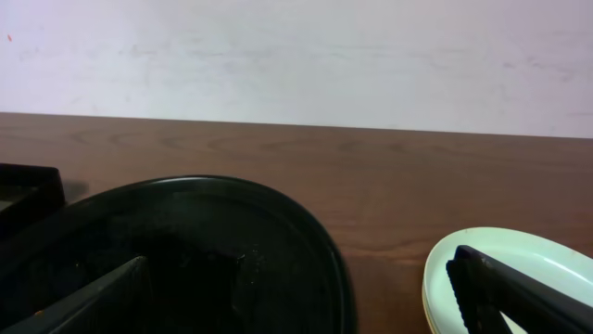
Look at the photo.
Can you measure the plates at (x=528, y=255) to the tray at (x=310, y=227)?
21.8 cm
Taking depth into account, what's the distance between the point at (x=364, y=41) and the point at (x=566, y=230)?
39.2 cm
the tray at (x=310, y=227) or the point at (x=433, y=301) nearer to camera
the point at (x=433, y=301)
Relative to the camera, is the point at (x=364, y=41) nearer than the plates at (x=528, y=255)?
no
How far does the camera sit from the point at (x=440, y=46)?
50.6 cm
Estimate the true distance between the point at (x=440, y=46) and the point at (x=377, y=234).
35.3 cm
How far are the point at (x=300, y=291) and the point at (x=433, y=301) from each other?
11.8 cm
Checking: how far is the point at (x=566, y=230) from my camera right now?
35.9 cm
